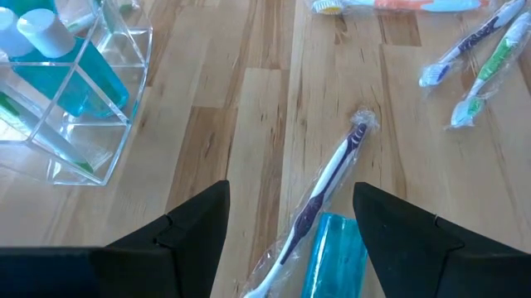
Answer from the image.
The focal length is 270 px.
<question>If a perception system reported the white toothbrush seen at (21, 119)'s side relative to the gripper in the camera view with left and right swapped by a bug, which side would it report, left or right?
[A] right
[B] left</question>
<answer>A</answer>
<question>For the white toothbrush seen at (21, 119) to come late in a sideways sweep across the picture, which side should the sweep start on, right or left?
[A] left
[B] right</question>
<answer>B</answer>
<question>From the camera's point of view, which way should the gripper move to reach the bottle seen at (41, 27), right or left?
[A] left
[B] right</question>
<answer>A</answer>
